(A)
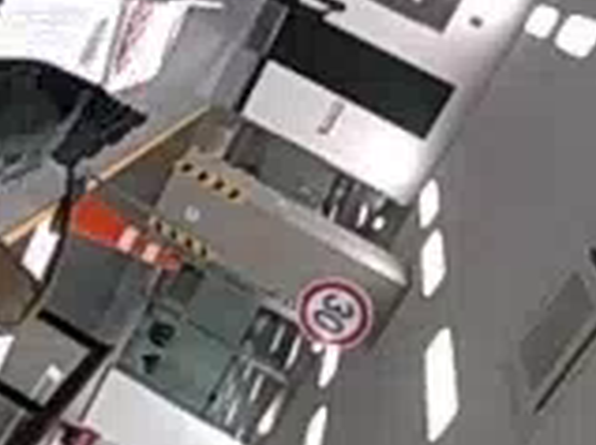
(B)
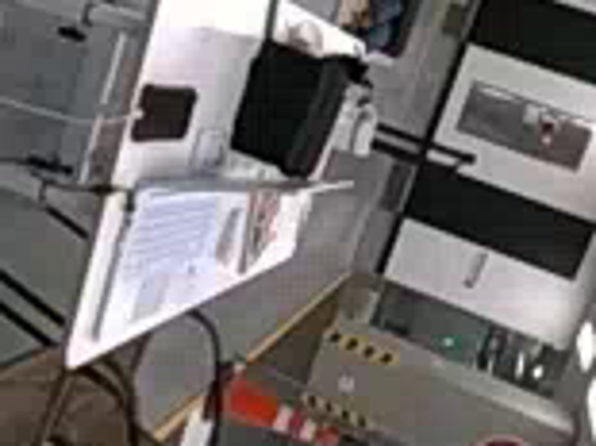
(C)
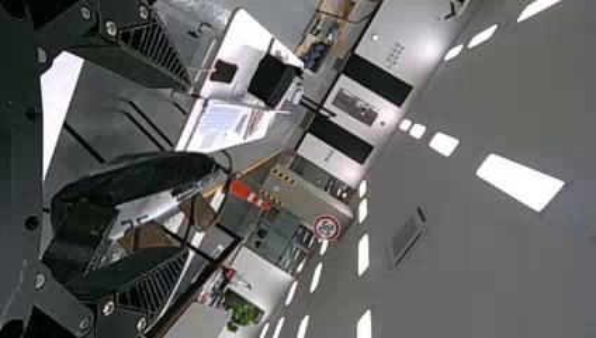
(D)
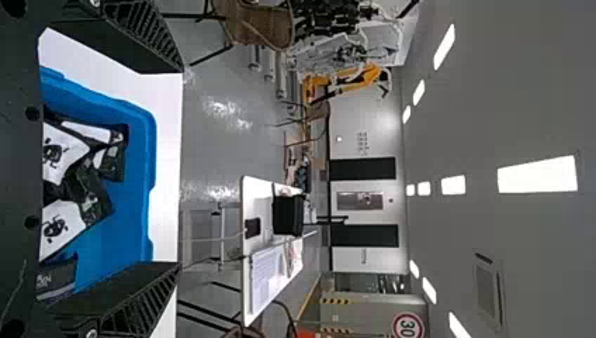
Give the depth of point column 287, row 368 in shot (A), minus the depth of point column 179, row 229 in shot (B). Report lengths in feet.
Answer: 28.9 feet
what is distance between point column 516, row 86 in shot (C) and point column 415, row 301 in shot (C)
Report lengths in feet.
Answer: about 9.2 feet
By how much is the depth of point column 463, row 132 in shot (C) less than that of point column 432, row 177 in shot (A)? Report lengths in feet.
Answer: 16.4 feet
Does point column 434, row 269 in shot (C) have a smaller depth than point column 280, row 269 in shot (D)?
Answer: nope
